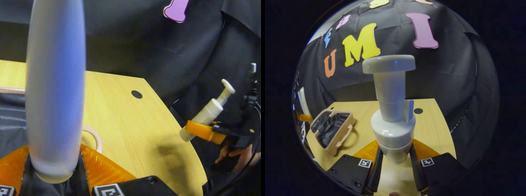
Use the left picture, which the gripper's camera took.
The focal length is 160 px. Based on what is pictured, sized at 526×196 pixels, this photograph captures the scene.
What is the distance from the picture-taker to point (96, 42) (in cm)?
52.2

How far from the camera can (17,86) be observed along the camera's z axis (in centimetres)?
36.0

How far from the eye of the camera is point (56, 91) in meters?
0.06

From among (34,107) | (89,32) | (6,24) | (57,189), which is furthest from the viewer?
(89,32)

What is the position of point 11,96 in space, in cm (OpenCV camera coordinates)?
(-25.5, 0.4, 27.1)

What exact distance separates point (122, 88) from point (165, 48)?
0.31 meters

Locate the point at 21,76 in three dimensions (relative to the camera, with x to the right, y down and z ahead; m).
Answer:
(-0.336, -0.073, 0.401)

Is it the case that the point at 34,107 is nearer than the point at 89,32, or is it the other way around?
the point at 34,107

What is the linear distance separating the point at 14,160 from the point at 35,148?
0.117 ft

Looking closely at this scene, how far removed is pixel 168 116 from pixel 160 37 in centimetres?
36.9

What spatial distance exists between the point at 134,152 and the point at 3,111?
0.35 metres

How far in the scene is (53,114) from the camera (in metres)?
0.07

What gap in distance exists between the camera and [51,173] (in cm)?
8.9

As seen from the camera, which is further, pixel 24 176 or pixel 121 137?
pixel 121 137

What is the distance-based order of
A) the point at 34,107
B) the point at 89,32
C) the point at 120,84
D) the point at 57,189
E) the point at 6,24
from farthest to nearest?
the point at 120,84
the point at 89,32
the point at 6,24
the point at 57,189
the point at 34,107

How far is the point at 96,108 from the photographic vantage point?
47.0 centimetres

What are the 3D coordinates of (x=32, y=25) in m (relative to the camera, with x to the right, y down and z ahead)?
(-0.042, -0.038, 0.055)

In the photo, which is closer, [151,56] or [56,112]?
[56,112]

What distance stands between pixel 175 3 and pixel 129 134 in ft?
1.96

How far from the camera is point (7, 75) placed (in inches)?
14.38

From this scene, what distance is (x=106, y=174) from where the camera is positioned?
95 mm

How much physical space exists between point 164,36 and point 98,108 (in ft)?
1.52

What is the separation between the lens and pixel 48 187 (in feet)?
0.71
